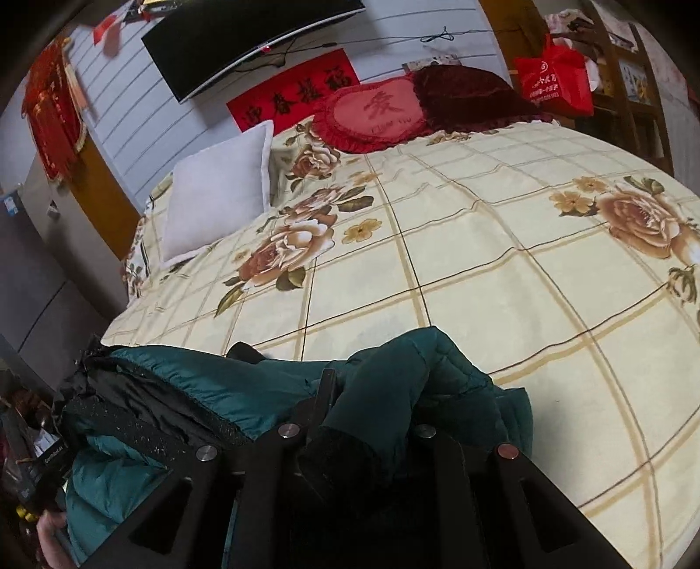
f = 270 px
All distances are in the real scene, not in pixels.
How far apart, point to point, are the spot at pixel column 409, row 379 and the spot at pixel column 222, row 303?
Around 347 millimetres.

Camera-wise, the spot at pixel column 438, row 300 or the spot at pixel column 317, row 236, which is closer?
Going with the spot at pixel column 438, row 300.

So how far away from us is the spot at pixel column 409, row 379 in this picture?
94 millimetres.

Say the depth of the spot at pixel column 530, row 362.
139 millimetres or so.

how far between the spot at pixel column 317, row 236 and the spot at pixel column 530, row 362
Somewhere around 323 millimetres.

